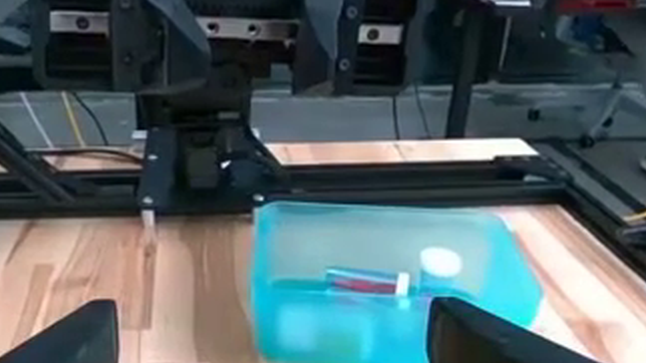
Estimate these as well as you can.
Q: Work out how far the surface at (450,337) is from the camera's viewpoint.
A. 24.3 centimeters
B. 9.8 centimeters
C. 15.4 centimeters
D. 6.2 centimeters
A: B
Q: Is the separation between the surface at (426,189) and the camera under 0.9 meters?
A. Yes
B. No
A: A
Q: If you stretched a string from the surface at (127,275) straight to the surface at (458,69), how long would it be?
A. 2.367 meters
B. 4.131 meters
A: A
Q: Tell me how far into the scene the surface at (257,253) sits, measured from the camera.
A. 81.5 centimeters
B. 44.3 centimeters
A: B
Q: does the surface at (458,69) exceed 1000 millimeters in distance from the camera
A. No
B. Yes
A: B
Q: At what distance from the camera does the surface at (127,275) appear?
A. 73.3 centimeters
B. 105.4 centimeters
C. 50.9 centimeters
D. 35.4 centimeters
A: C
